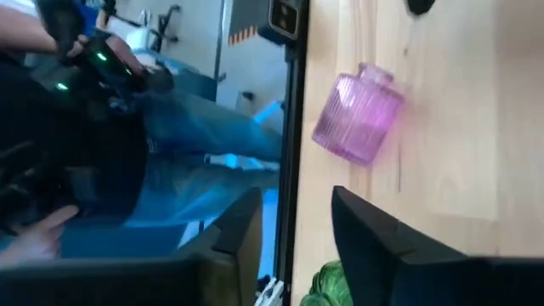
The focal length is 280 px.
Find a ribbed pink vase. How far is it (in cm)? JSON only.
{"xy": [363, 102], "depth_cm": 24.6}
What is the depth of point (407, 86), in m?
0.245
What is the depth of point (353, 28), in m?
0.296
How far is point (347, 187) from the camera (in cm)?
28.0
